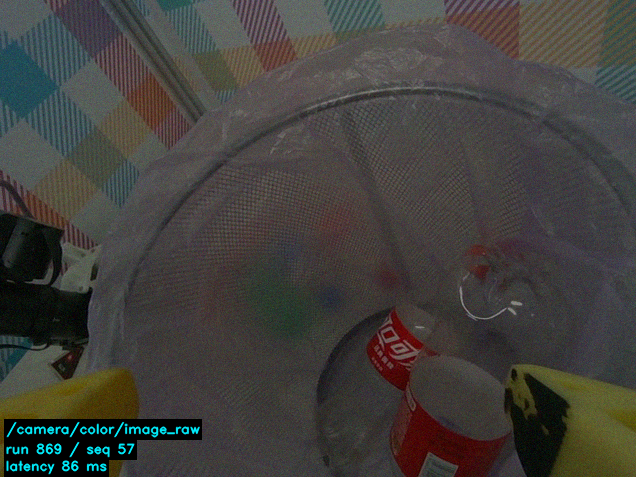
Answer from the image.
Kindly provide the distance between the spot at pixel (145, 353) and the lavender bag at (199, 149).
Approx. 13.2 cm.
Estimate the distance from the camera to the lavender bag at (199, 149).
Approx. 25.9 cm.
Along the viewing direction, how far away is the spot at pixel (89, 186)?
Approx. 77.2 cm.
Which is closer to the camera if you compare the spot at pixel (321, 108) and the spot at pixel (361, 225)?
The spot at pixel (321, 108).
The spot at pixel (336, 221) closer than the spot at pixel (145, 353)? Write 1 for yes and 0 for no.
0
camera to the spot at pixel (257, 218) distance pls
Approx. 30.3 cm.
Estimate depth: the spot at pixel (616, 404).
Approx. 6.9 cm.
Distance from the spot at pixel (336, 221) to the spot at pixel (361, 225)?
Approx. 2.4 cm.
